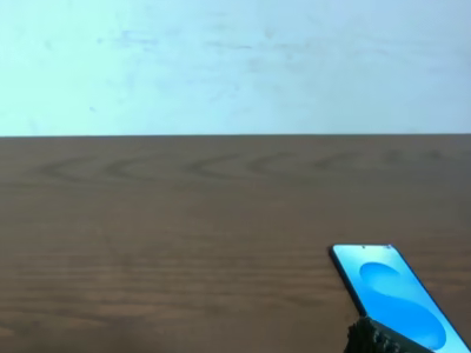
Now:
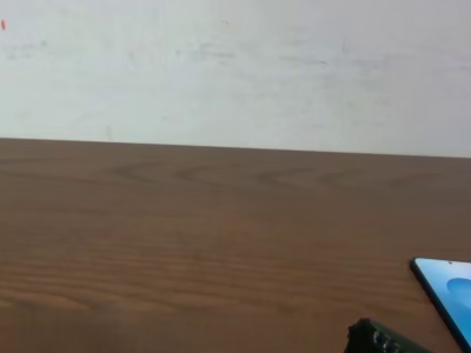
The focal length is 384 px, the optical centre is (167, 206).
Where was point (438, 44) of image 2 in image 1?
[354, 27]
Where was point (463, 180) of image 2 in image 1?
[378, 158]
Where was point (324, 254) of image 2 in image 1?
[251, 248]
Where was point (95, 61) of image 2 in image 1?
[9, 52]
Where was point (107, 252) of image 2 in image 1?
[34, 266]
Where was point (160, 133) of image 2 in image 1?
[88, 124]
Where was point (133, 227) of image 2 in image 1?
[61, 235]
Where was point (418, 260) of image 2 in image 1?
[336, 247]
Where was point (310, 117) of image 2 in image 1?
[238, 101]
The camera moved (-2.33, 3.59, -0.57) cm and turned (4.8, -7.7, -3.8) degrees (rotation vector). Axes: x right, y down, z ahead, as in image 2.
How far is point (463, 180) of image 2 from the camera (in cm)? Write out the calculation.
Match in image 1: (378, 158)
Lens distortion: small
With the camera's turn undone = (378, 158) rotated by (-4.8, 7.7, 3.8) degrees = (451, 205)
Shift in y = 205 - 180 = 25 px
Pixels from centre = 205 - 206 = -1 px
Depth = (focal length * move down - pixels from centre * move ahead) / shift = (384 * 3.59 - (-1) * (-0.57)) / 25 = (1378.56 - 0.57) / 25 = 1377.99 / 25 = 55.1 cm
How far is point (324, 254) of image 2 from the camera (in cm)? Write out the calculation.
Match in image 1: (251, 248)
Lens distortion: small
With the camera's turn undone = (251, 248) rotated by (-4.8, 7.7, 3.8) degrees = (304, 291)
Shift in y = 291 - 254 = 37 px
Pixels from centre = 291 - 206 = 85 px
Depth = (focal length * move down - pixels from centre * move ahead) / shift = (384 * 3.59 - 85 * (-0.57)) / 37 = (1378.56 - (-48.45)) / 37 = 1427.01 / 37 = 38.6 cm
